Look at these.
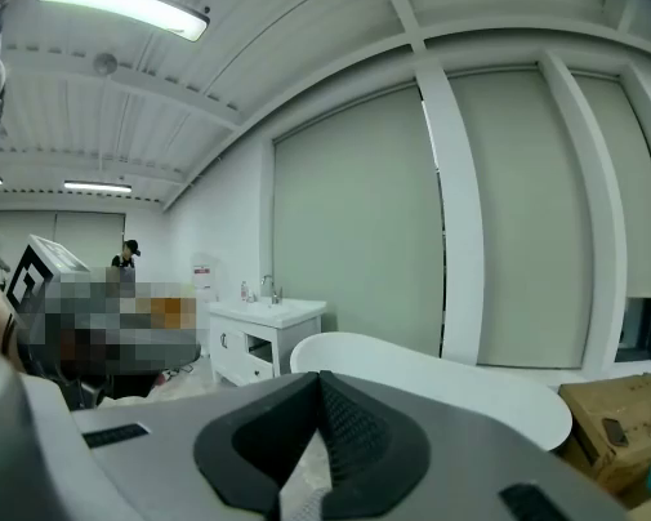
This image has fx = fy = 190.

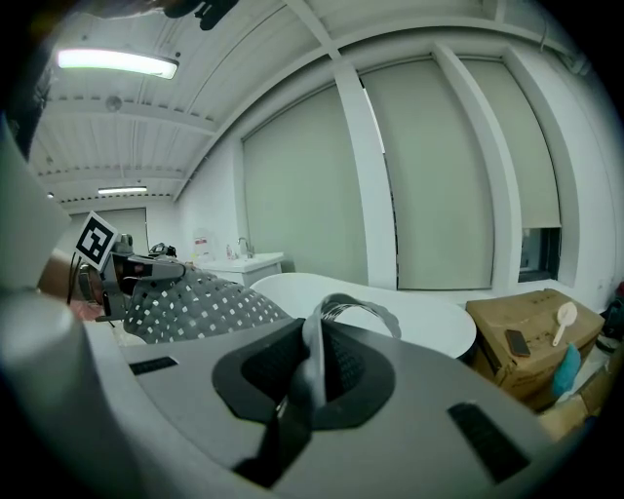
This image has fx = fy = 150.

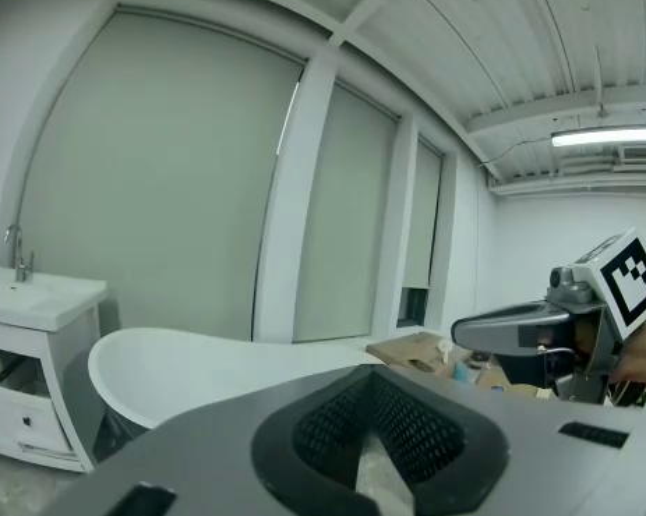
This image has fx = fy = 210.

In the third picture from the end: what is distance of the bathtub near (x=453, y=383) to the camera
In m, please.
Its depth is about 0.80 m.

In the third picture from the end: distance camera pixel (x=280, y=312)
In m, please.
About 1.23 m.

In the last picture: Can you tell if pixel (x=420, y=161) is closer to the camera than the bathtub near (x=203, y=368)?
no

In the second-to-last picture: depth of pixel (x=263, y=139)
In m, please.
Maybe 1.60 m.

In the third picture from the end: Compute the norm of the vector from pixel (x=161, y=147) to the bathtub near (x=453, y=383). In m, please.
I get 4.03 m.

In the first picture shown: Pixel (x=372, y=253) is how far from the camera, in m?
Pixel (x=372, y=253) sits about 1.38 m away.

